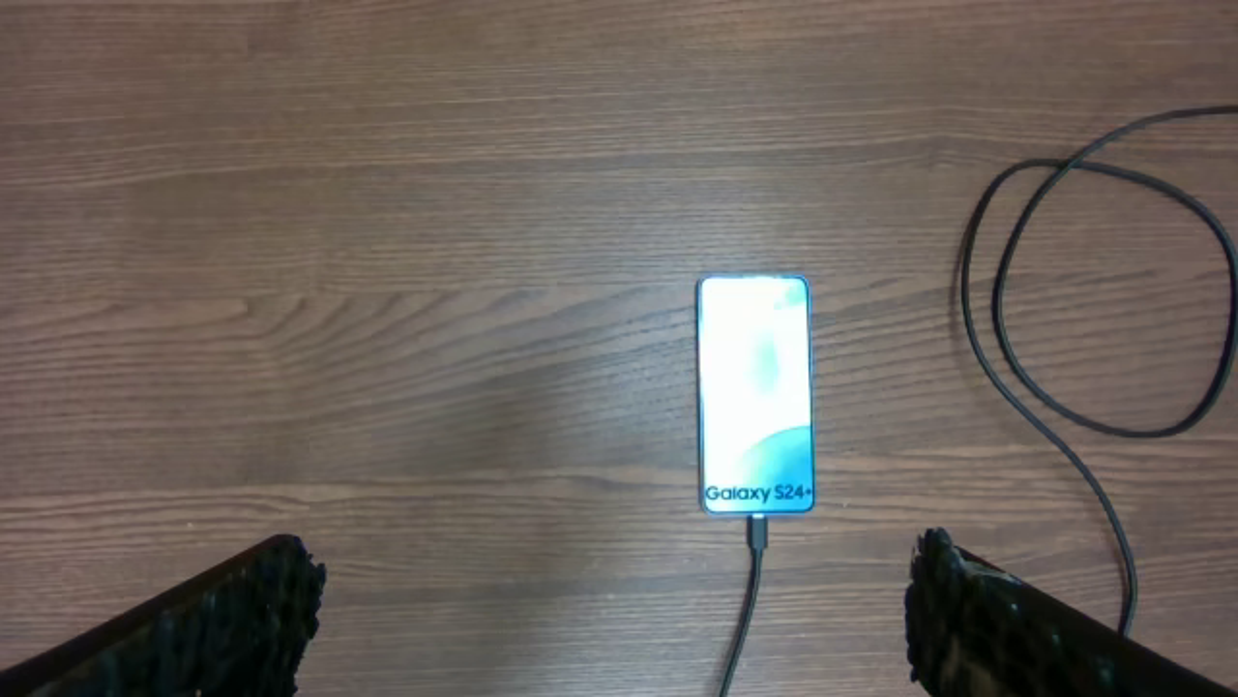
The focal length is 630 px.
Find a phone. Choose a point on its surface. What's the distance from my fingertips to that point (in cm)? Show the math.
Where the fingertips would meet: at (614, 572), depth ≈ 9.5 cm
Phone: at (755, 308), depth ≈ 41.9 cm
Forward = object depth - fingertip depth = 41.9 - 9.5 = 32.4 cm
Right of the fingertips ≈ 9.0 cm
Down from the fingertips ≈ -6.1 cm
Straight-line distance = √(forward² + right² + down²) = √(32.4² + 9.0² + (-6.1)²) = 34.2 cm
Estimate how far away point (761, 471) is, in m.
0.410
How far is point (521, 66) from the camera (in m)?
0.438
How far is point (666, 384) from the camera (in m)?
0.423
